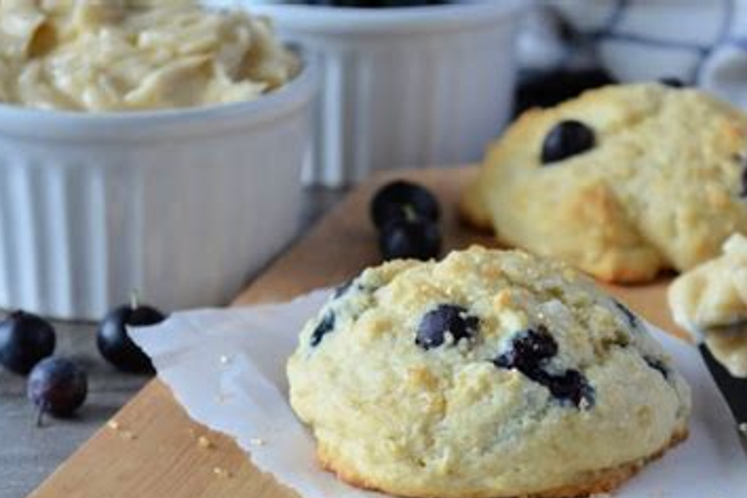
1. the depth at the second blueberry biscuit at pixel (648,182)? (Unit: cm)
53.3 cm.
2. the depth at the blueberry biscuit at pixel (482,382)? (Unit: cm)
41.8 cm.
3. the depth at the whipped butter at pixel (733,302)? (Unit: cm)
49.0 cm.
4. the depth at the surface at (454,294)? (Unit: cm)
43.7 cm.
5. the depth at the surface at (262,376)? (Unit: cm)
45.9 cm.
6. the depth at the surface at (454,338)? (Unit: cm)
42.7 cm.
